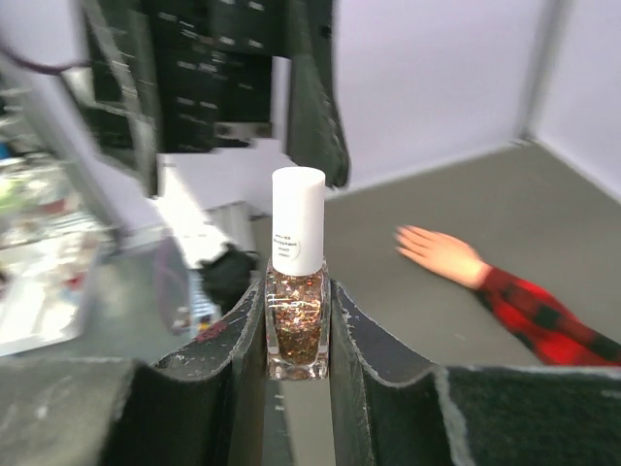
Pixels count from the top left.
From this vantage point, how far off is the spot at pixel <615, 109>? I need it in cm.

71.3

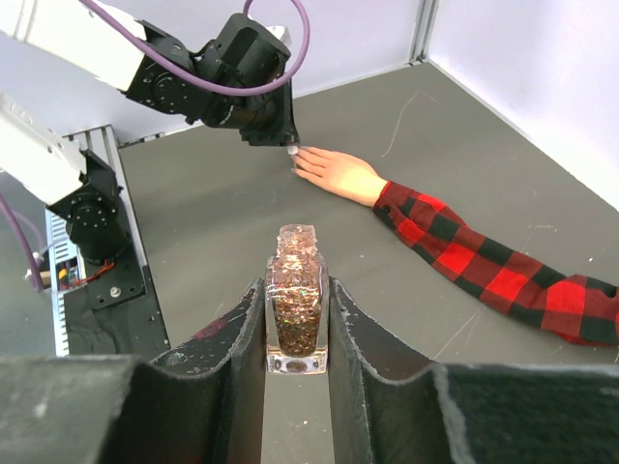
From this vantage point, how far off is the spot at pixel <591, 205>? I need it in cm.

61.0

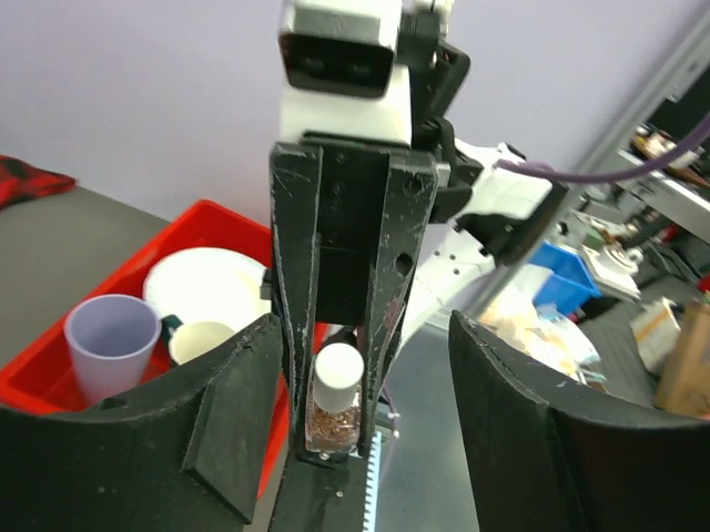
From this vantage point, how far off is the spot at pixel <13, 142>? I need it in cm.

79.2

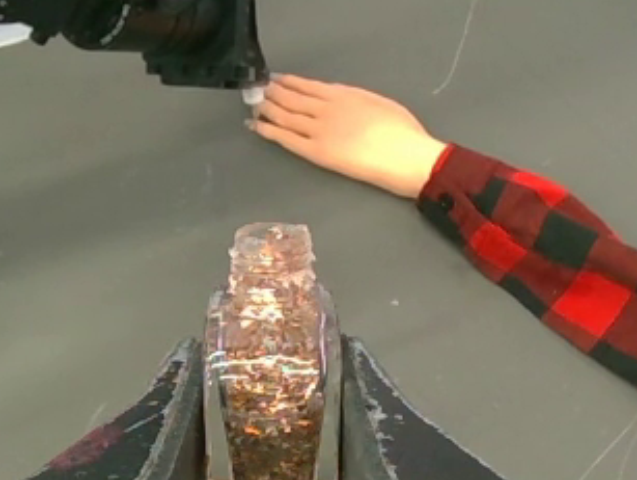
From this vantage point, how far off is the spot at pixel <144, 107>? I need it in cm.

68.5

